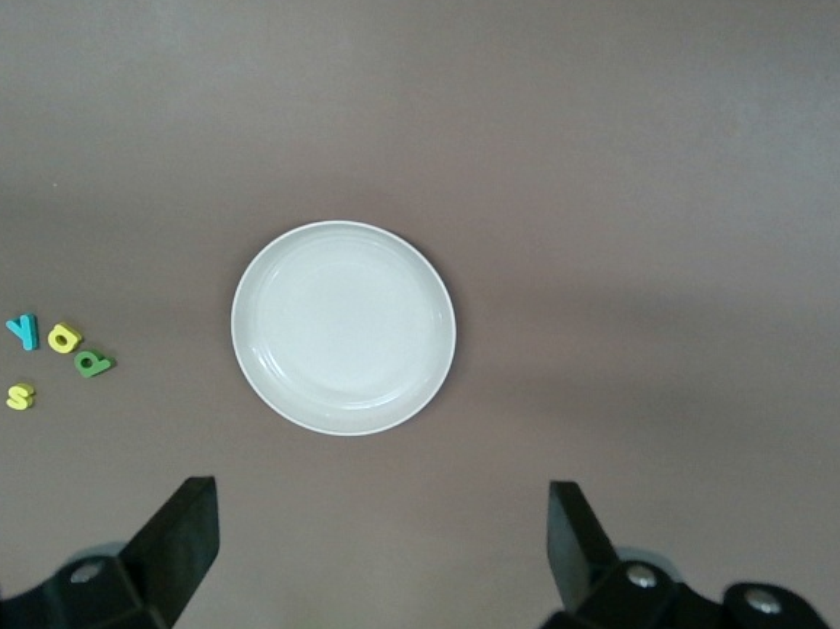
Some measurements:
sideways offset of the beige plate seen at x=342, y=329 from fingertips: Left 6 cm
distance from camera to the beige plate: 52 cm
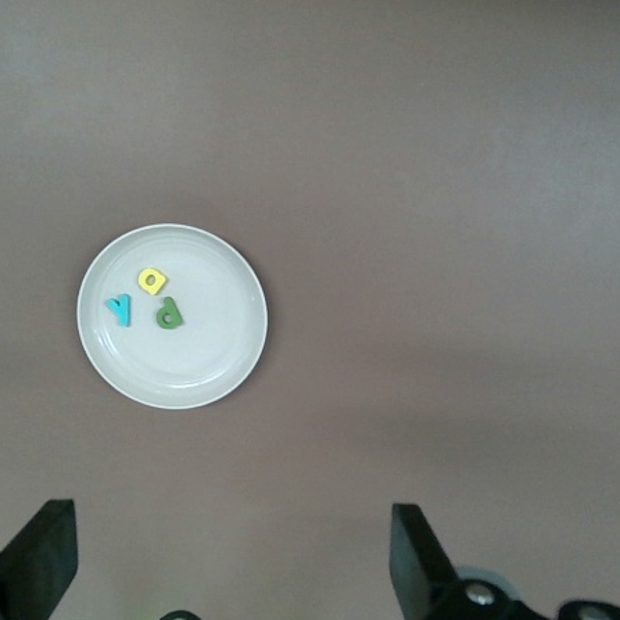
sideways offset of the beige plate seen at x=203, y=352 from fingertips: Left 6 cm
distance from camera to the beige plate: 59 cm
